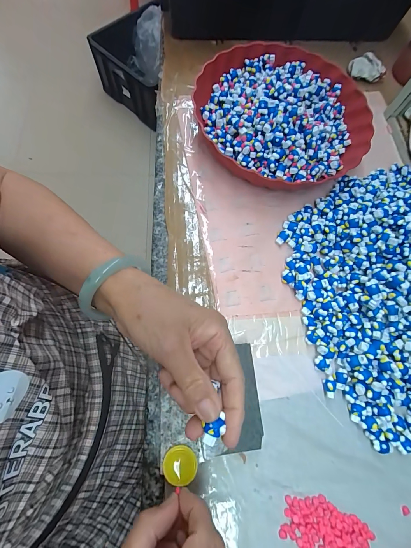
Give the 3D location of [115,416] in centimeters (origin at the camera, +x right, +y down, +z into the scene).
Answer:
(-11.4, 18.2, 32.8)

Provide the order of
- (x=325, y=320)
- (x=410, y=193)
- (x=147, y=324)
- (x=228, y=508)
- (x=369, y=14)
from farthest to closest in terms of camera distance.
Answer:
(x=369, y=14), (x=410, y=193), (x=325, y=320), (x=228, y=508), (x=147, y=324)

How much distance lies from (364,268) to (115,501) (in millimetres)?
428

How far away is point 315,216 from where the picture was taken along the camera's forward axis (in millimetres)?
331

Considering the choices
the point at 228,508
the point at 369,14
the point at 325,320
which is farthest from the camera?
the point at 369,14

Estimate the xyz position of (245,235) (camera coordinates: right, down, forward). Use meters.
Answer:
(0.052, -0.050, 0.335)

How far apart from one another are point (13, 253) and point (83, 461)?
0.779 feet

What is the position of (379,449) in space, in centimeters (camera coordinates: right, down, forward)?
(17.8, 17.9, 26.4)

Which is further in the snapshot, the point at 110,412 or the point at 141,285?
the point at 110,412

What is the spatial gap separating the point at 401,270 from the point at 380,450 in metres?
0.19

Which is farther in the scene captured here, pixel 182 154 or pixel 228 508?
pixel 182 154

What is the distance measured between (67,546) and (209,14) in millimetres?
810

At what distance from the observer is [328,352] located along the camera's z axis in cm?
28.6

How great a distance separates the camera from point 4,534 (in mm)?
176

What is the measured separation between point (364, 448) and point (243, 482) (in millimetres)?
130

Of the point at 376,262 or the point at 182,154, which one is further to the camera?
the point at 182,154

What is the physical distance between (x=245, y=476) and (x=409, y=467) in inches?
6.86

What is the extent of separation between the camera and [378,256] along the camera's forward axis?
0.31 m

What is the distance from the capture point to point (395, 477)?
0.865 feet

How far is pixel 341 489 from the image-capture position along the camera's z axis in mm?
256

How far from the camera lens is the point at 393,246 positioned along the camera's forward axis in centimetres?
29.4

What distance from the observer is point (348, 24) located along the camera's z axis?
0.52 meters

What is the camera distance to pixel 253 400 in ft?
0.85
